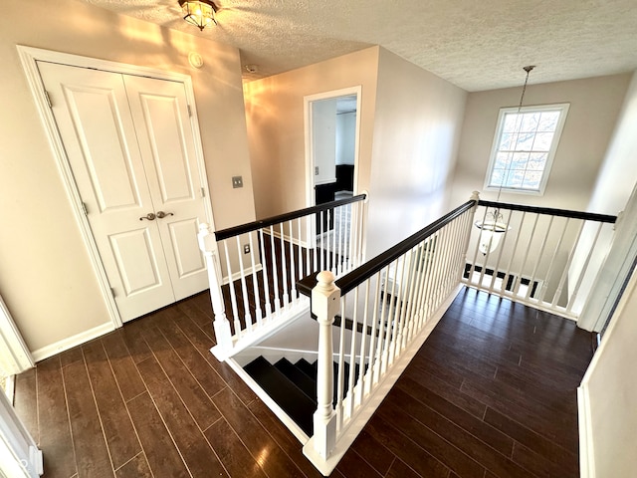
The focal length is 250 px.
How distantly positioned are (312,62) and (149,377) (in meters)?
3.45

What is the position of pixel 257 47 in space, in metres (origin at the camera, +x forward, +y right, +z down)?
(2.45, -0.61, -1.91)

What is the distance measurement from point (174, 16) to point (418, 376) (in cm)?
317

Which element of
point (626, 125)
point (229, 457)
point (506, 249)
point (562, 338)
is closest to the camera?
point (229, 457)

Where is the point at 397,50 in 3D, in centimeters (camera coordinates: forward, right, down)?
(253, 81, -194)

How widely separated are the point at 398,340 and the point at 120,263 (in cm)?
235

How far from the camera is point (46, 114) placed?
1.65 m

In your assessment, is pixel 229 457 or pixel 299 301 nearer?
pixel 229 457

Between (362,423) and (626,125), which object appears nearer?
(362,423)

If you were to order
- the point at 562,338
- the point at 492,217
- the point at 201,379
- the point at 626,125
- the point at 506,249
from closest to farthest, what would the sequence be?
the point at 201,379
the point at 562,338
the point at 626,125
the point at 492,217
the point at 506,249

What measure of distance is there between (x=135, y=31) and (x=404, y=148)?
292 centimetres

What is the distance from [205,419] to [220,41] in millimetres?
3053

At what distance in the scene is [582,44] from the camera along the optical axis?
7.82 ft

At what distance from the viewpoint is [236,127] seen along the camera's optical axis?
8.55 feet

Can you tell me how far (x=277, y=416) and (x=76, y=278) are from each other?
6.18 feet

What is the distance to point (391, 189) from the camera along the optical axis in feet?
10.6

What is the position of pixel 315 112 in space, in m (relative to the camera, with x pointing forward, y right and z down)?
(3.38, -0.05, -1.74)

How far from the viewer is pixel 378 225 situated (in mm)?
3191

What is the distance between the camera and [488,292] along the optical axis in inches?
101

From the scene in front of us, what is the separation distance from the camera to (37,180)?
5.53 ft

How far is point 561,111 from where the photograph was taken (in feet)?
12.9

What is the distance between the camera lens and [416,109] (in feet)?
10.7

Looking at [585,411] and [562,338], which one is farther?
[562,338]
